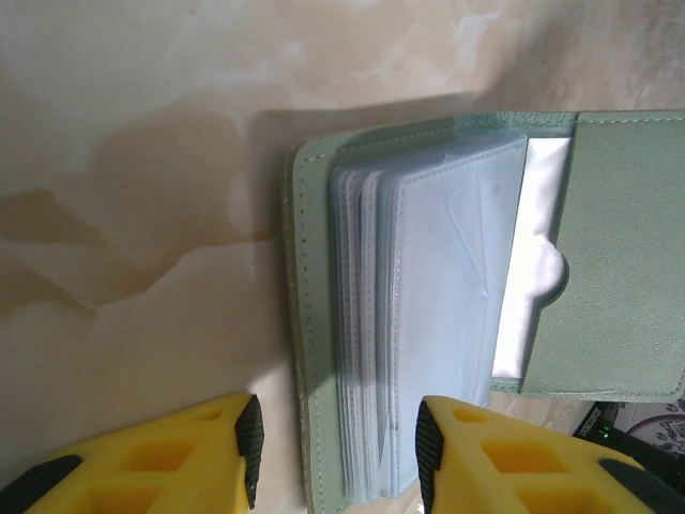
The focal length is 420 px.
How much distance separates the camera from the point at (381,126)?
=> 8.9cm.
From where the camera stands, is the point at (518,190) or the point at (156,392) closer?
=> The point at (156,392).
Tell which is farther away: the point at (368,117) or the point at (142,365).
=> The point at (368,117).
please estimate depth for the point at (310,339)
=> 9.0cm.
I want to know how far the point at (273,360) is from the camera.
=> 9.4cm.
